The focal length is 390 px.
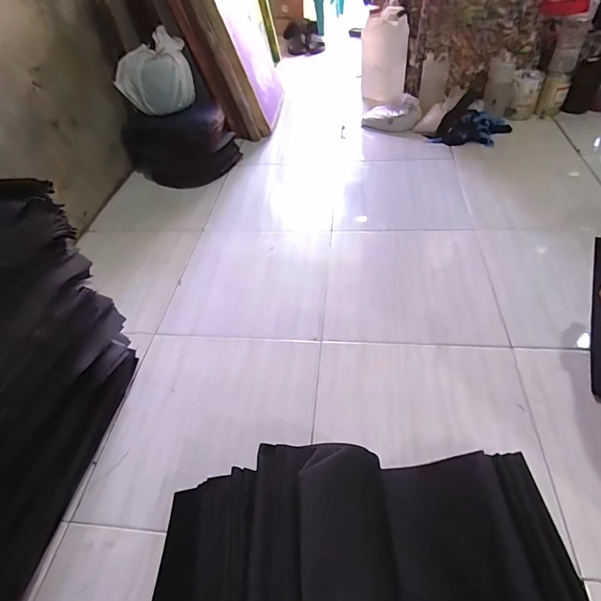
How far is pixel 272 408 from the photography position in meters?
0.761

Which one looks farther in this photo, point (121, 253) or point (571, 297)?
point (121, 253)

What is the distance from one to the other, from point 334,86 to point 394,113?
0.553 m

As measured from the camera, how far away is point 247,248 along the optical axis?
1110 mm

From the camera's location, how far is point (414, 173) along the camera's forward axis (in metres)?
1.244

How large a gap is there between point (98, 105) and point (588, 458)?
4.923 ft

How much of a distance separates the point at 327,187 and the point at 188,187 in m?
0.477

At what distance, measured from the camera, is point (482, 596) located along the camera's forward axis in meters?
0.476

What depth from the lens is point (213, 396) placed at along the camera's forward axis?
30.60 inches

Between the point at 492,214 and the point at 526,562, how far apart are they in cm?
82.7

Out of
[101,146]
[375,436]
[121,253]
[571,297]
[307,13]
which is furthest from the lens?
[307,13]

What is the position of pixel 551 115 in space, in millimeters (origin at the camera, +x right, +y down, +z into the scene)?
(907, -668, 1401)

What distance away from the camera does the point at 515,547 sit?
514mm

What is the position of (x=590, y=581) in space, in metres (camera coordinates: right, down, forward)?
(0.398, 0.386, 0.531)

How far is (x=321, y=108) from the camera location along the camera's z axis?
169.8 cm

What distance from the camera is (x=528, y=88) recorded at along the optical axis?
4.299ft

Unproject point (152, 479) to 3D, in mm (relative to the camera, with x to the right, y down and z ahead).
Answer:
(-261, 318, 686)

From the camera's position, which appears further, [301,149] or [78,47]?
[301,149]

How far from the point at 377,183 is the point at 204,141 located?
1.925 feet

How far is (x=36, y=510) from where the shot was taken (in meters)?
0.578

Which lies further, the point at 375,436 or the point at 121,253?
the point at 121,253

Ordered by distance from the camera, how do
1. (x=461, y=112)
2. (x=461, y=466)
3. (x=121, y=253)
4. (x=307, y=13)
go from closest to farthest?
1. (x=461, y=466)
2. (x=121, y=253)
3. (x=461, y=112)
4. (x=307, y=13)

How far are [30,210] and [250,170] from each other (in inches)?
36.37
